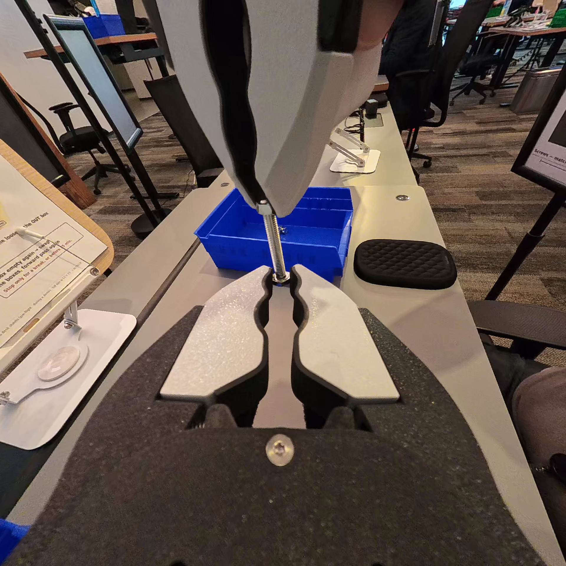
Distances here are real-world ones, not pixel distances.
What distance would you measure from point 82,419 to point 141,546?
437mm

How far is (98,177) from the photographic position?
9.212 ft

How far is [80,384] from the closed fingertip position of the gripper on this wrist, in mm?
435

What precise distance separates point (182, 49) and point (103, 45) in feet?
8.392

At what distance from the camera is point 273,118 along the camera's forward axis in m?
0.072

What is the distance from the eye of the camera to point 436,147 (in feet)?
8.494

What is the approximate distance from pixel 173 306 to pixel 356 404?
482mm

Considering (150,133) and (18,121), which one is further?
(150,133)

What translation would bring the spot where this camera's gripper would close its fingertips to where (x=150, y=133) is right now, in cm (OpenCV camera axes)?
(-248.2, -279.0, 431.5)

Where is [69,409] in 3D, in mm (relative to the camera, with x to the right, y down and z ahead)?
(-317, 188, 353)

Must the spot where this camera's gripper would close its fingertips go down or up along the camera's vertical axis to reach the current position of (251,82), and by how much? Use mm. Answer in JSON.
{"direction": "up", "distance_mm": 51}

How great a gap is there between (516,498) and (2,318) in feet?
1.954

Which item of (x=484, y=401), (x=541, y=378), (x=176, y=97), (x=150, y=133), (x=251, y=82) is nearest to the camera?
(x=251, y=82)

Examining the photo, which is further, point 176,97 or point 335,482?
point 176,97

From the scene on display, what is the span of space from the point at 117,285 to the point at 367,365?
0.621 metres

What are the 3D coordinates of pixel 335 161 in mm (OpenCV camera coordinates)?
(211, -487, 956)

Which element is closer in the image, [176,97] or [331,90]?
[331,90]

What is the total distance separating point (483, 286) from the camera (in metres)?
1.286

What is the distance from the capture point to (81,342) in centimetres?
43.7

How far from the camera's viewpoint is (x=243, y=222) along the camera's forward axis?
64.3 centimetres

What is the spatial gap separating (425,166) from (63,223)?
276.7 cm

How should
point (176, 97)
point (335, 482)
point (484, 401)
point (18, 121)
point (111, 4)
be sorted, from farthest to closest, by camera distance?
point (111, 4) → point (176, 97) → point (18, 121) → point (484, 401) → point (335, 482)

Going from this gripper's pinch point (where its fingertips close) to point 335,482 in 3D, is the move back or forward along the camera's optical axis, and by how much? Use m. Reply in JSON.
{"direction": "back", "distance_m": 0.099}

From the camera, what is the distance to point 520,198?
5.862ft

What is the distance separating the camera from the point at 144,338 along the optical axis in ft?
1.423

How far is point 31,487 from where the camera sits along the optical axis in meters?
0.296

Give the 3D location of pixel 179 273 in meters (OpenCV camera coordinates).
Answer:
(-0.239, -0.022, 0.550)
